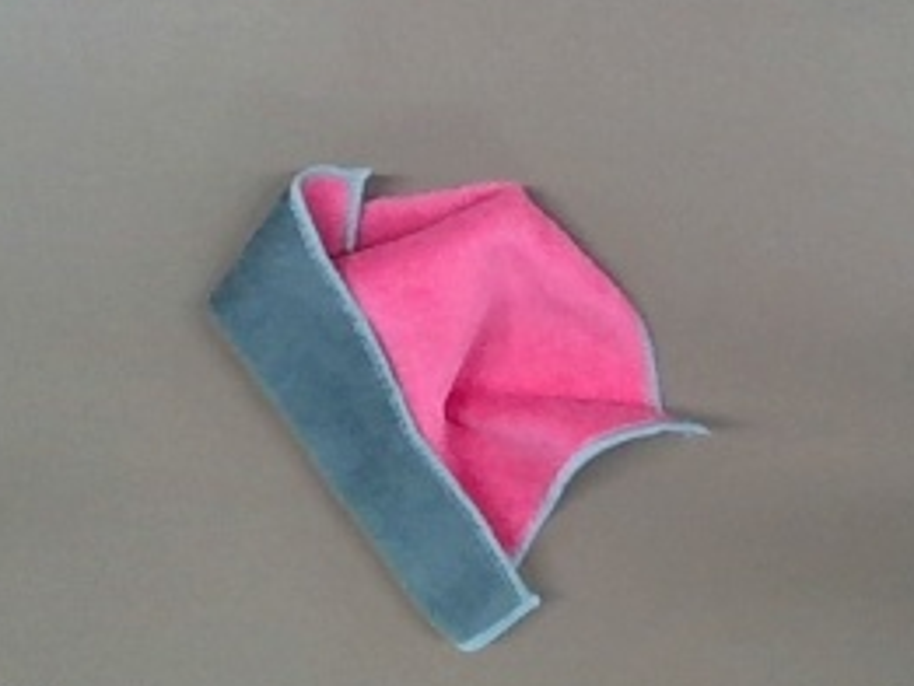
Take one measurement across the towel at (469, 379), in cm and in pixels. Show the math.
Actual span: about 17.0 cm
Edge pixels: (320, 167), (555, 502)
Span in pixels = sqrt((555 - 320)^2 + (502 - 167)^2) = 409 px
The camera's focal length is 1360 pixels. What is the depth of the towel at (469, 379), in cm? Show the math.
Depth = focal length * actual span / span in pixels = 1360 * 17.0 / 409 = 56.5 cm
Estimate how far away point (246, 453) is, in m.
0.579
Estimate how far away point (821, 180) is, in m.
0.567
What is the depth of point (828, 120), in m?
0.563
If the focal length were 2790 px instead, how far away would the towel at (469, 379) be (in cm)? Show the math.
Depth = focal length * actual span / span in pixels = 2790 * 17.0 / 409 = 116.0 cm
